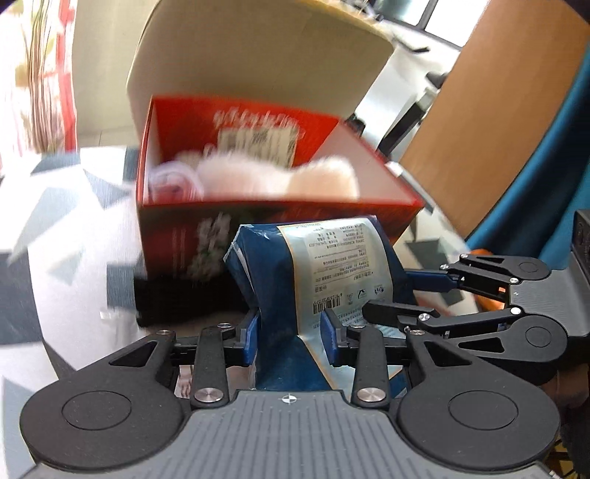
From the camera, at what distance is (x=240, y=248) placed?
0.15m

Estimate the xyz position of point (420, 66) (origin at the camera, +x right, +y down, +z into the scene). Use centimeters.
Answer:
(69.6, -97.7, 112.0)

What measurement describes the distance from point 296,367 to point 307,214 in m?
0.14

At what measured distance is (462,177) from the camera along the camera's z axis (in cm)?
60.0

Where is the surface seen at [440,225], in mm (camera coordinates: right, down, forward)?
(350, -54, 573)

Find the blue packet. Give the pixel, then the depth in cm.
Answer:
(295, 273), 15.8 cm

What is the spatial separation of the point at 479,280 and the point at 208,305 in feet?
0.79

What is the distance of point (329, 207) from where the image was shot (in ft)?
0.83

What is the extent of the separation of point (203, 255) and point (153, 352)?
0.570 ft

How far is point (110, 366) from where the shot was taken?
6.3 centimetres

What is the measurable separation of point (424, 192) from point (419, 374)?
718mm

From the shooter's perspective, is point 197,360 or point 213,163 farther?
point 213,163

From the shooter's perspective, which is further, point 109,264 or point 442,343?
point 109,264

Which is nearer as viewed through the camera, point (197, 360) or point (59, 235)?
point (197, 360)

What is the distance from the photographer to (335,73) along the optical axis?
0.41 meters

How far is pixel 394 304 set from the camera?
17.0 centimetres

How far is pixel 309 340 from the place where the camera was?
0.511 ft

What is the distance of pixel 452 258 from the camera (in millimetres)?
498
